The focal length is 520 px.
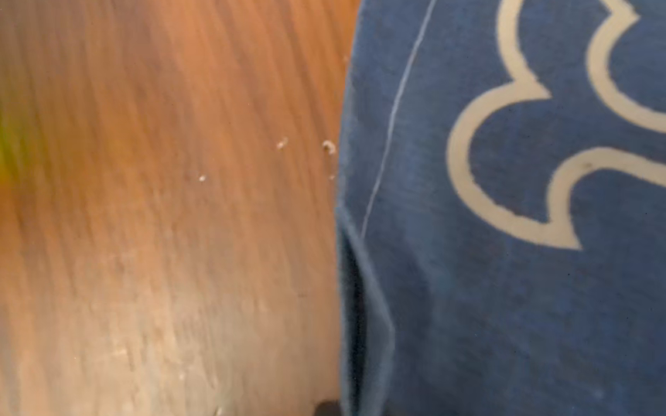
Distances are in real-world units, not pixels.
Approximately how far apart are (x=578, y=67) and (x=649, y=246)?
40 millimetres

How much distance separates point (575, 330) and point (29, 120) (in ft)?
0.434

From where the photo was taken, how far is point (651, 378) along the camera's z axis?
0.387 feet

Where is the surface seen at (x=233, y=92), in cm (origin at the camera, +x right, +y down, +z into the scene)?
(-2.5, -2.7, 12.5)

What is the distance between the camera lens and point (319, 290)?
12.3 centimetres

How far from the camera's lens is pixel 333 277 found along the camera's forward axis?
0.124 m

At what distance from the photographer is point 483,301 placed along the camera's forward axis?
119mm

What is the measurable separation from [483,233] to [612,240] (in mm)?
28

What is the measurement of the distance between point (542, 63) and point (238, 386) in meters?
0.098

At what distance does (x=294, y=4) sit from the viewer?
128mm

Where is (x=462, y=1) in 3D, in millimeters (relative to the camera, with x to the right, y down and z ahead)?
(31, -47, 123)

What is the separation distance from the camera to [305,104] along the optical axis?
126 millimetres

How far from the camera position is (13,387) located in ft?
0.382

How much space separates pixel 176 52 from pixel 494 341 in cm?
9.6

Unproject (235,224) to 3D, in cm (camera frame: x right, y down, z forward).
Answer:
(-2.3, 0.3, 12.3)

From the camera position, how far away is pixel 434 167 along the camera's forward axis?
0.121m

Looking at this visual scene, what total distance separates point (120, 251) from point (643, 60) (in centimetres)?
12.9

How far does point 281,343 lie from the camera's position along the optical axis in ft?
0.399
